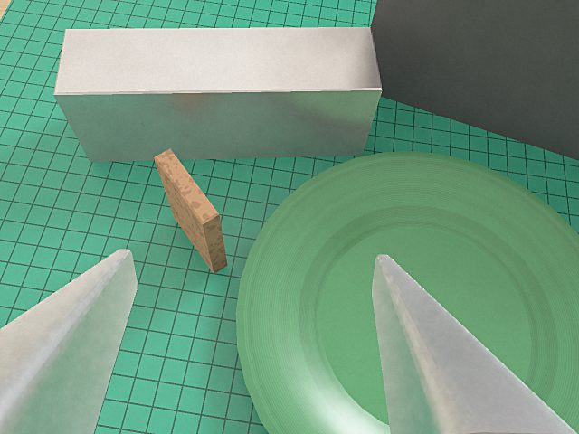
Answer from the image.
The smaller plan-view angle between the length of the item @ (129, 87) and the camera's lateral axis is 3°.
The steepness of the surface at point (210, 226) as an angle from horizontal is 90°.
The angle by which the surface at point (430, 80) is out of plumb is 0°.
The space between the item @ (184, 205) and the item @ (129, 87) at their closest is 3 cm.
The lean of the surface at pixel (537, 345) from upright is 65°.
